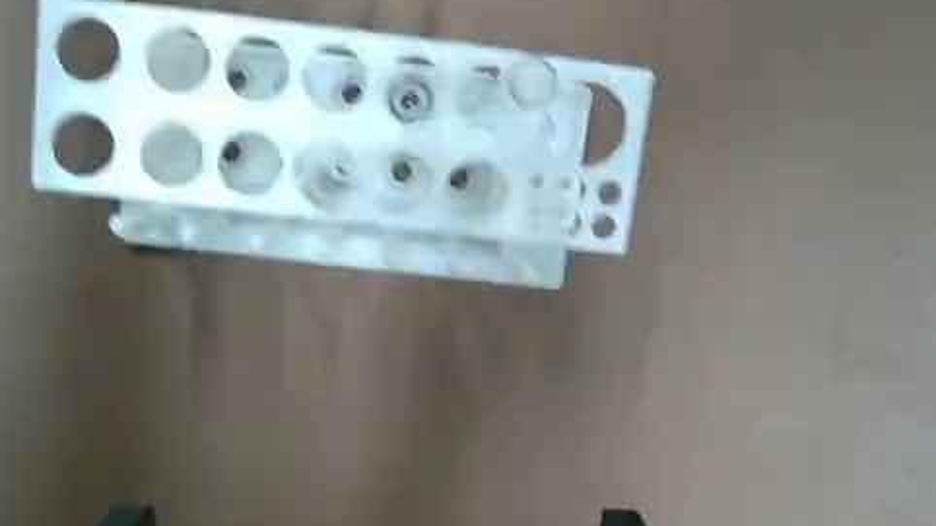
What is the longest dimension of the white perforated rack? 22.1 centimetres
